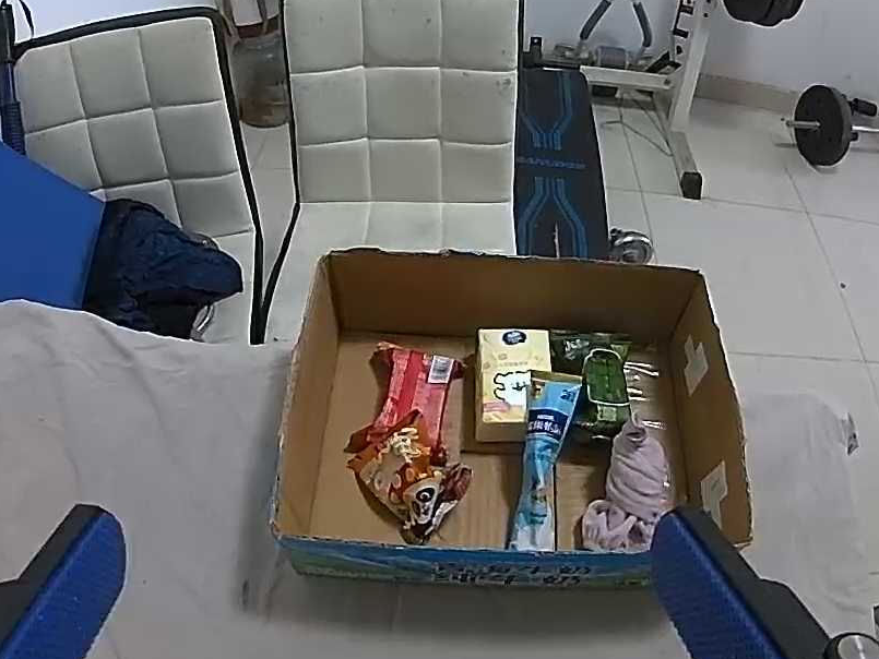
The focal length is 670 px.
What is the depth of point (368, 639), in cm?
45.6
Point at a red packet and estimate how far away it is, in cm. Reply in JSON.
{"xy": [418, 374], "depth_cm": 56.1}
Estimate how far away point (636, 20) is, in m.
1.901
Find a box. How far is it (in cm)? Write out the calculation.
Pixel: (509, 355)
Opposite edges: (509, 441), (514, 327)
Apparent size = √((514 - 509)² + (441 - 327)²) = 114 px
Real size ≈ 9.8 cm
Distance from the camera = focal length · real size / apparent size = 670 · 9.8 / 114 = 57.6 cm
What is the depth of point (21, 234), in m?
0.901
